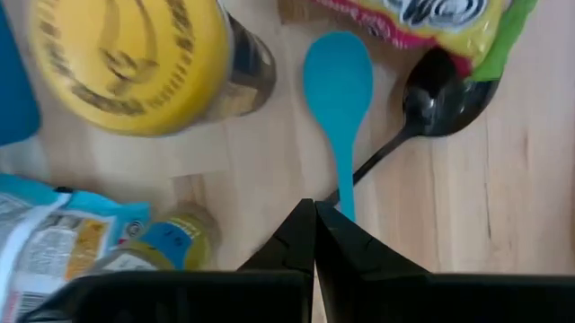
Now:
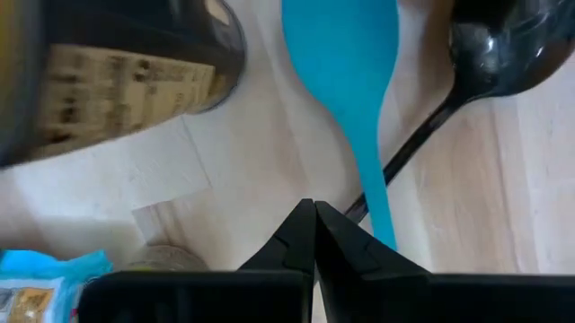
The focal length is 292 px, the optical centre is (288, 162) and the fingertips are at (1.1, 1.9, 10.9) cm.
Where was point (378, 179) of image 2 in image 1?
[349, 180]
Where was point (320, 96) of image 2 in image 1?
[319, 119]
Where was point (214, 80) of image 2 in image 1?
[256, 97]
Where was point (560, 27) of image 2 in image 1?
[474, 97]
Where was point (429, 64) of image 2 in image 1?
[392, 110]
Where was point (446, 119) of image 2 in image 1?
[397, 146]
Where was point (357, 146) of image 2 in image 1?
[337, 155]
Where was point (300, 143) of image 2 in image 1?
[302, 149]
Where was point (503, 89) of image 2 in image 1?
[437, 132]
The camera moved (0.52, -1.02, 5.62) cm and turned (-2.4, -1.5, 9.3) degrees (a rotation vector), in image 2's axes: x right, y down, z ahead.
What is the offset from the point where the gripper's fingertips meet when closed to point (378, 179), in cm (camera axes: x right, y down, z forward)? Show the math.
Same point in image 1: (349, 180)
Lens distortion: small
Without the rotation = (349, 180) rotated by (2.4, 1.5, -9.3) degrees = (358, 157)
Shift in y = 157 − 179 = -22 px
Pixels from centre = 157 − 162 = -5 px
Depth = (focal length × move down − pixels from centre × move ahead) ÷ shift = (292 × (-1.02) − (-5) × 5.62) ÷ (-22) = (-297.84 − (-28.1)) ÷ (-22) = -269.74 ÷ (-22) = 12.3 cm
Right of the camera = (x − centre x) × depth ÷ focal length = (378 − 288) × 12.3 ÷ 292 = 3.8 cm
Down from the camera = (y − centre y) × depth ÷ focal length = (179 − 162) × 12.3 ÷ 292 = 0.7 cm
Offset = (right, down, depth) − fingertips = (3.8, 0.7, 12.3) − (1.1, 1.9, 10.9) = (2.7, -1.2, 1.4) cm
Between the fingers? no
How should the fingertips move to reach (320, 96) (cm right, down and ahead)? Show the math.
Same point in image 1: (319, 119)
Lens distortion: small
Without the rotation = (319, 119) rotated by (2.4, 1.5, -9.3) degrees = (319, 101)
Shift in y = 101 − 96 = 5 px, too small to triangulate
Estimated depth ≈ 10.6 cm
Right of the camera = (x − centre x) × depth ÷ focal length = (320 − 288) × 10.6 ÷ 292 = 1.2 cm
Down from the camera = (y − centre y) × depth ÷ focal length = (96 − 162) × 10.6 ÷ 292 = -2.4 cm
Offset = (right, down, depth) − fingertips = (1.2, -2.4, 10.6) − (1.1, 1.9, 10.9) = (0.1, -4.3, -0.3) cm
Between the fingers? no
